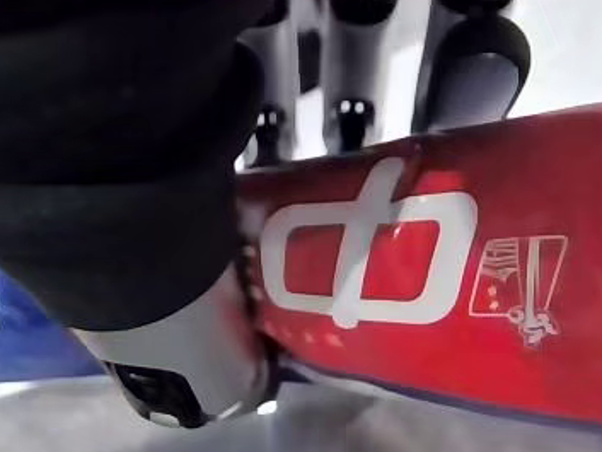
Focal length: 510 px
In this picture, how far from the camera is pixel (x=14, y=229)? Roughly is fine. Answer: 0.07 m
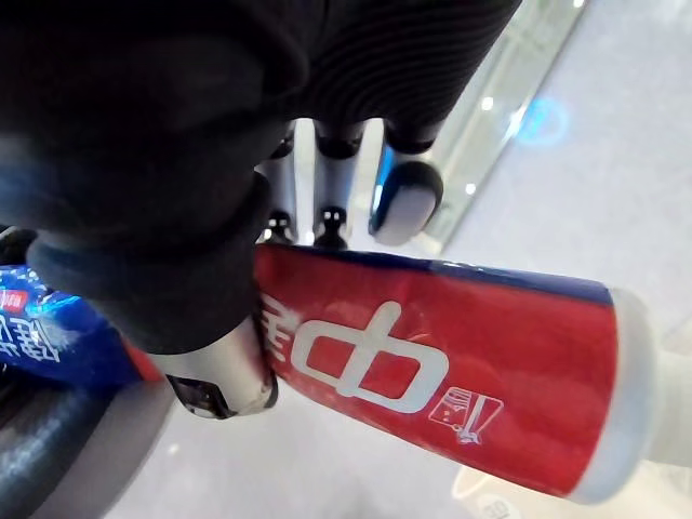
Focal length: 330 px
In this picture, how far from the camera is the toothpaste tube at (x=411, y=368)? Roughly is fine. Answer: 0.08 m
